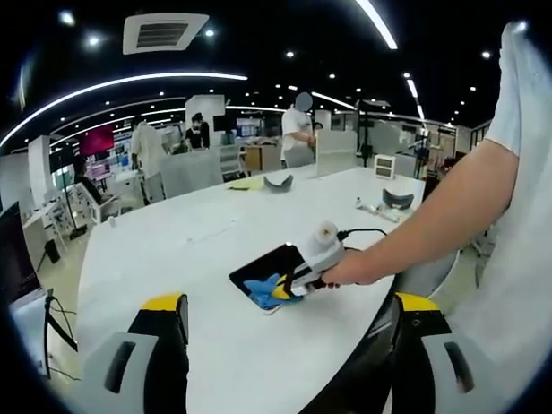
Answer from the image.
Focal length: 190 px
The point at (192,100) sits 5.06 m from the camera.
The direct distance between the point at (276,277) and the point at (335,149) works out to 1.37 m.
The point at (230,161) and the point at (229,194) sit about 2.42 m from each other.
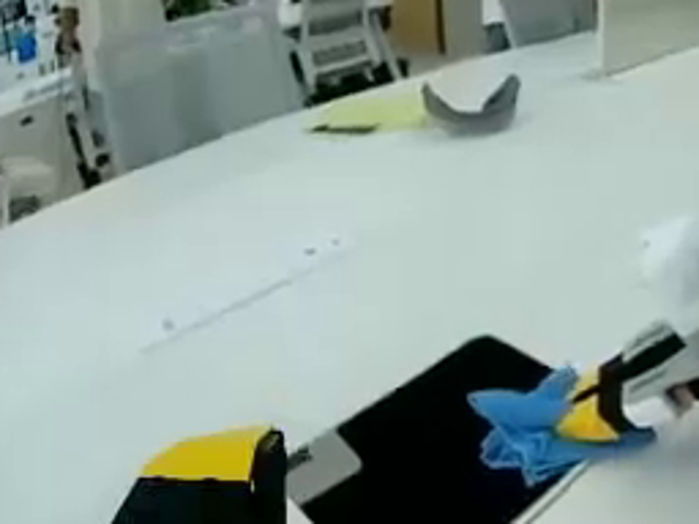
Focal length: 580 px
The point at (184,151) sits 1.23 m from the camera.
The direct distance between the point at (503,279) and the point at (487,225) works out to 0.12 m.
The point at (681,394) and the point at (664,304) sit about 0.06 m from each other.
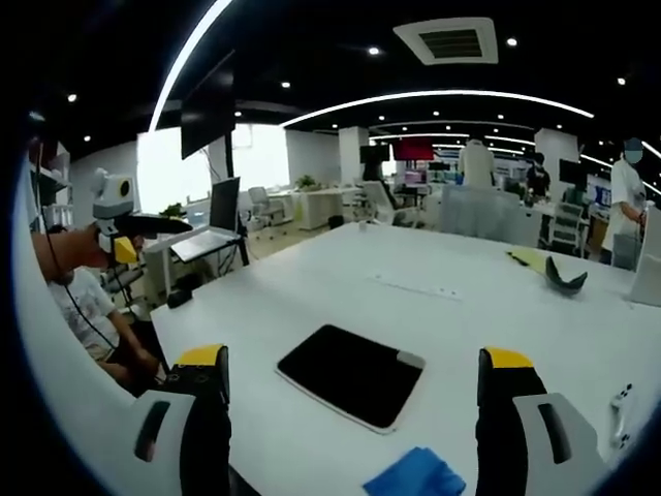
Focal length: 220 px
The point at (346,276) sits 0.69 m from the camera.
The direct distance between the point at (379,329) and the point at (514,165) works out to 6.81 m.
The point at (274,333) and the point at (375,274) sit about 0.37 m from each other.
